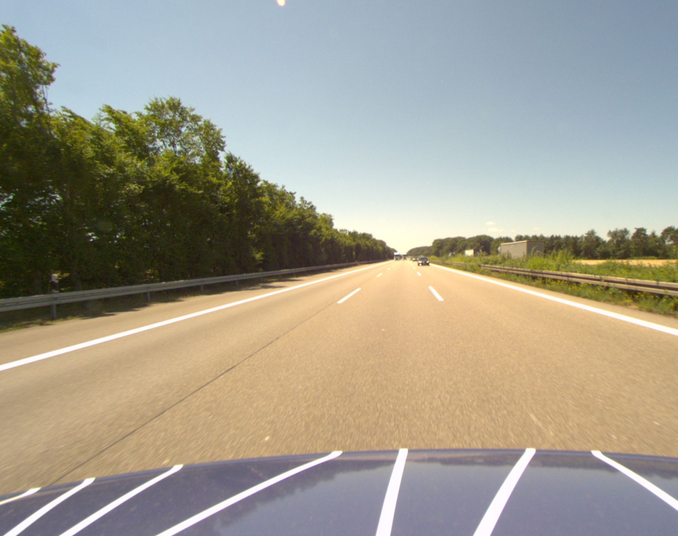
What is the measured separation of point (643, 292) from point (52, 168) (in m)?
19.4

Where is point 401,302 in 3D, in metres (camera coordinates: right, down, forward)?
(2.35, 1.23, 13.17)

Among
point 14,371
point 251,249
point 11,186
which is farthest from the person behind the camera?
point 251,249

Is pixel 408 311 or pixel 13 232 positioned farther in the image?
pixel 13 232

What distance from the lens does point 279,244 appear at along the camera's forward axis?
39.1m

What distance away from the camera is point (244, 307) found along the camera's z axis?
14.1 meters

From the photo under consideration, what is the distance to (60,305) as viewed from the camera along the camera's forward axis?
1264cm

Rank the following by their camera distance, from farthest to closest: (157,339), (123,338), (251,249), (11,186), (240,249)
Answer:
(251,249) → (240,249) → (11,186) → (123,338) → (157,339)

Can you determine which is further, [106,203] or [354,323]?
[106,203]

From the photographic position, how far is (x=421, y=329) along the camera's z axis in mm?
8296

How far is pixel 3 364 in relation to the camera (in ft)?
25.0

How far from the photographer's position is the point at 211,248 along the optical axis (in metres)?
26.2

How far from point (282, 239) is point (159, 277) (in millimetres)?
19433

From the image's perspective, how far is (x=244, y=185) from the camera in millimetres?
30509

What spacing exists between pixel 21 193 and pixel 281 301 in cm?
888

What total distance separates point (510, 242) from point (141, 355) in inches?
2405

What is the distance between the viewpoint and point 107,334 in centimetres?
1009

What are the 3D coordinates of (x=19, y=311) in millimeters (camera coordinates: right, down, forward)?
(-8140, 1119, 11507)

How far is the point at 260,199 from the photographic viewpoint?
105ft

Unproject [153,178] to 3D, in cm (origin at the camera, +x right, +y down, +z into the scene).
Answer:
(-875, -441, 2018)

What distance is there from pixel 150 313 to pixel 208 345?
6.91 m

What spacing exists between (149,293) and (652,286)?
56.4 ft

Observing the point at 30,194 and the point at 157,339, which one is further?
the point at 30,194
